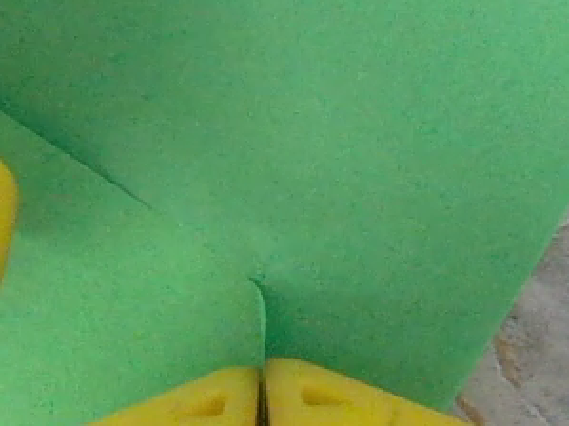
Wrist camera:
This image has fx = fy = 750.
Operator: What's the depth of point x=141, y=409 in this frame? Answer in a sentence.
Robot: I'd say 8.0 centimeters.
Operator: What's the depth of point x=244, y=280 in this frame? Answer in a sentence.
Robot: I'd say 9.6 centimeters.
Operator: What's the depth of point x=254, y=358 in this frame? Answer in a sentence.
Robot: I'd say 9.7 centimeters.
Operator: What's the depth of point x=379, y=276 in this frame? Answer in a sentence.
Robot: I'd say 9.3 centimeters.
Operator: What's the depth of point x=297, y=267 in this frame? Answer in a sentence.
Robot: I'd say 9.5 centimeters.
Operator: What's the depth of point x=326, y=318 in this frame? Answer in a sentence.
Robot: I'd say 9.5 centimeters.
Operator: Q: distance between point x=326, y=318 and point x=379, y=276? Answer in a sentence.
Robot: The distance is about 0.9 centimeters.
